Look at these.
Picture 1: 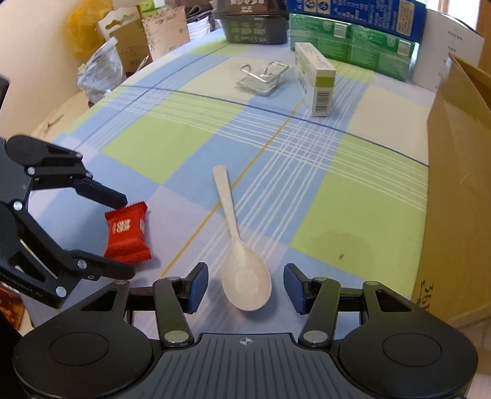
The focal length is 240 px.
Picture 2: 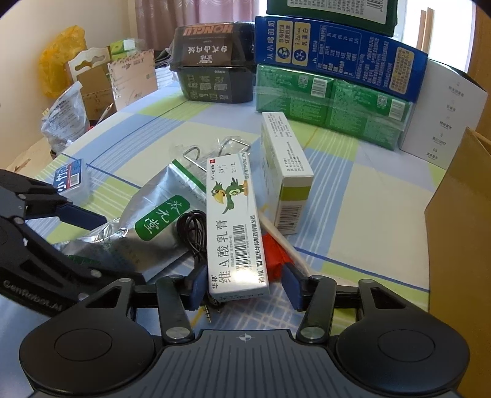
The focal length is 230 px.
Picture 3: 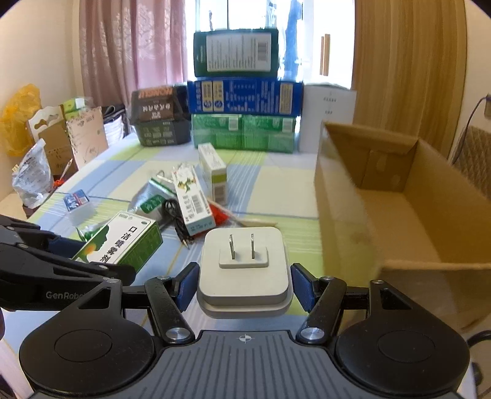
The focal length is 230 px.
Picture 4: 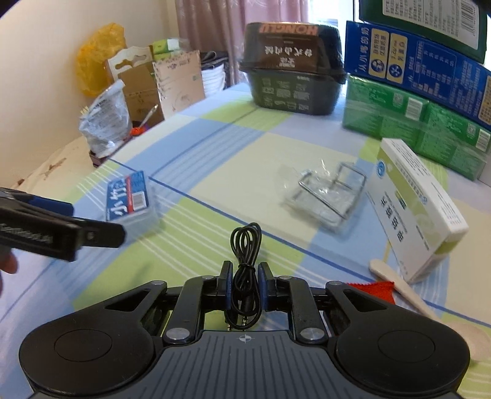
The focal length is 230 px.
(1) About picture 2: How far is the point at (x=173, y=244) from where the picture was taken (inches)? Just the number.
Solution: 7.1
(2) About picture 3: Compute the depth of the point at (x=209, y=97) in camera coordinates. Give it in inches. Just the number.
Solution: 18.4
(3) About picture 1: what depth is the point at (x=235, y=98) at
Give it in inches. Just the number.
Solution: 13.0
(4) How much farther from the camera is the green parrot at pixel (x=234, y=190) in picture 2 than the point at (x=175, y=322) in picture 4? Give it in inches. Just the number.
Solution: 3.6
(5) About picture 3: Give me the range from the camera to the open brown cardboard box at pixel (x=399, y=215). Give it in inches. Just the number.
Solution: 13.6
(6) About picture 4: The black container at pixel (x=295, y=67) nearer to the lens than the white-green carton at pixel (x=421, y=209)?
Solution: No
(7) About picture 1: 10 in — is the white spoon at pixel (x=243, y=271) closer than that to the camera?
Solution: Yes
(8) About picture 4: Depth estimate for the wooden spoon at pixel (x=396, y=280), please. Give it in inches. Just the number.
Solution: 6.0
